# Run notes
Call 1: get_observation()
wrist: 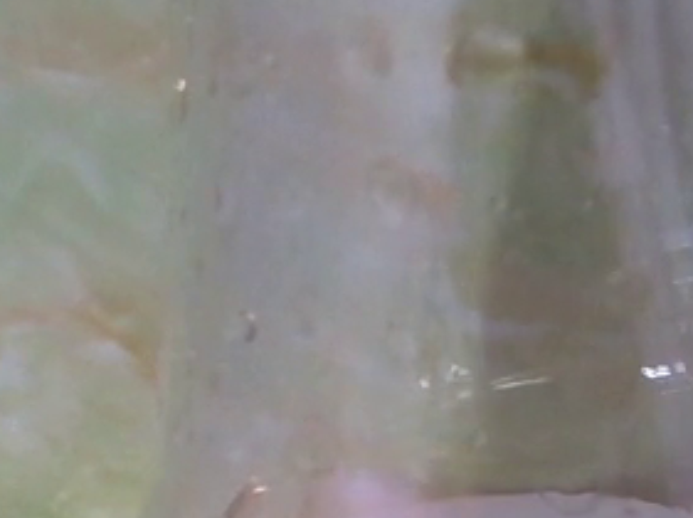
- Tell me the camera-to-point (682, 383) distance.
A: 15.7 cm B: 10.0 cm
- B: 10.0 cm
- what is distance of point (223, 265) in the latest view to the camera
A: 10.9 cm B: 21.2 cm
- A: 10.9 cm
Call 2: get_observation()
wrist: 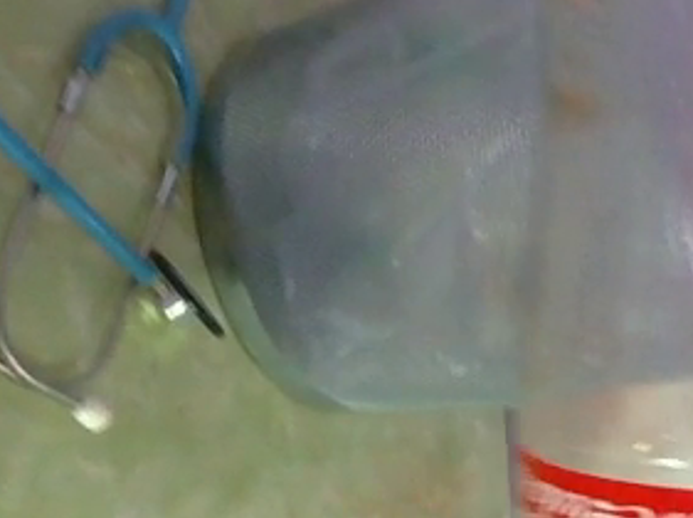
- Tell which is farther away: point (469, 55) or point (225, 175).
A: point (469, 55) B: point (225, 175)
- B: point (225, 175)
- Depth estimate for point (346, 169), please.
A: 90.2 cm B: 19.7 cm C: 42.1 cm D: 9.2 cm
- C: 42.1 cm
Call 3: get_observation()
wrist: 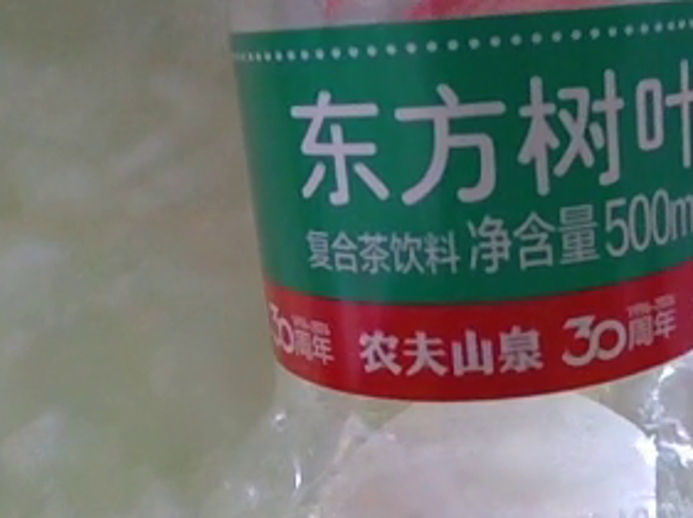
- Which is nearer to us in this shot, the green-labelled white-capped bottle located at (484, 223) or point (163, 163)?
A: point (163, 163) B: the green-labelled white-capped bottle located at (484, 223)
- B: the green-labelled white-capped bottle located at (484, 223)
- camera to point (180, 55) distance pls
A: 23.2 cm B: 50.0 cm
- A: 23.2 cm
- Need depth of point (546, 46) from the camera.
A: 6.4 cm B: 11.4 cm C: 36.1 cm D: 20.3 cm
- A: 6.4 cm
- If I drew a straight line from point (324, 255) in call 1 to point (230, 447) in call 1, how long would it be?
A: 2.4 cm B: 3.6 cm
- A: 2.4 cm
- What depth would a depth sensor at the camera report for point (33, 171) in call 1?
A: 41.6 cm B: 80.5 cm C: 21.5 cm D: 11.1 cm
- D: 11.1 cm
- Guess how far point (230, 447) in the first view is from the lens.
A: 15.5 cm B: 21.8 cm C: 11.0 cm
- C: 11.0 cm
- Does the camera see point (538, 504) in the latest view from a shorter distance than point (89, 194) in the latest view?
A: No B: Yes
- B: Yes
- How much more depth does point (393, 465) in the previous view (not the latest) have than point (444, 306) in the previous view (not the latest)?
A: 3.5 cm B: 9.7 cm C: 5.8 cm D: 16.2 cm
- D: 16.2 cm
